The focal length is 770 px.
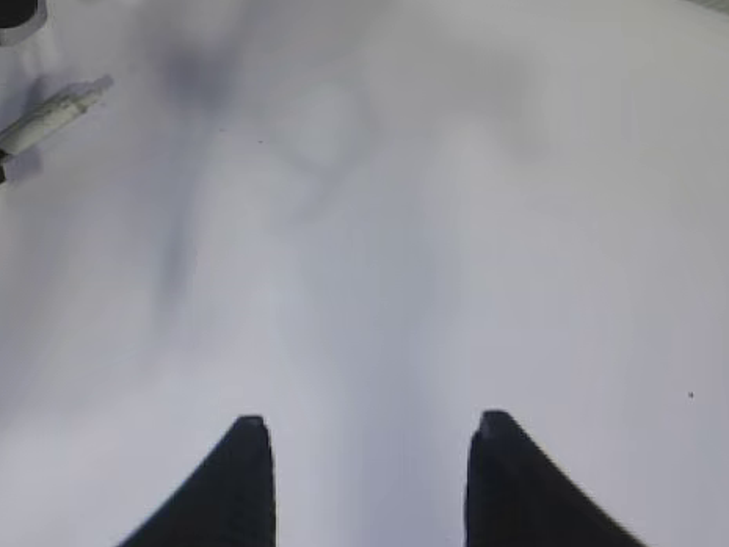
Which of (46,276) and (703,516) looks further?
(46,276)

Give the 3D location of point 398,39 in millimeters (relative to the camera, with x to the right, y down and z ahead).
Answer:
(17, -117, 387)

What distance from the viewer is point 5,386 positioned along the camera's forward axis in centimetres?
40.1

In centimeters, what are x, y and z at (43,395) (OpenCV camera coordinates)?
(-16.4, 6.3, 39.8)

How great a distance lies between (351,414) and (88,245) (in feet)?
0.529

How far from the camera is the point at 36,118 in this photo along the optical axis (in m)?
0.403

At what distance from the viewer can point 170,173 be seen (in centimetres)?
39.7

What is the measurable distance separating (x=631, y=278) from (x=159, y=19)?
10.68 inches

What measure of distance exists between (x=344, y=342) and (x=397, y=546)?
0.335 ft

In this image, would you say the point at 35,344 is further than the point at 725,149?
Yes

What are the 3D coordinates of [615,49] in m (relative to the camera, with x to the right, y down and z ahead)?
(0.122, -0.109, 0.375)

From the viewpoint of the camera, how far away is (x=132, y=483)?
0.391m

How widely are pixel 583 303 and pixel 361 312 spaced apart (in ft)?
0.355

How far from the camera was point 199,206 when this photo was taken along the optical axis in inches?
15.52

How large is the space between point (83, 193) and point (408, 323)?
0.593ft

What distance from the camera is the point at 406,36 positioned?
38.6 cm

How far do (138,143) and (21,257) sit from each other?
85 millimetres

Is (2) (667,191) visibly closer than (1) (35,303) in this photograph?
Yes

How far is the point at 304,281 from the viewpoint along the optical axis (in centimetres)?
38.6

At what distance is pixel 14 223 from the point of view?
1.328ft

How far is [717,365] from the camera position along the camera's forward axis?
363 millimetres
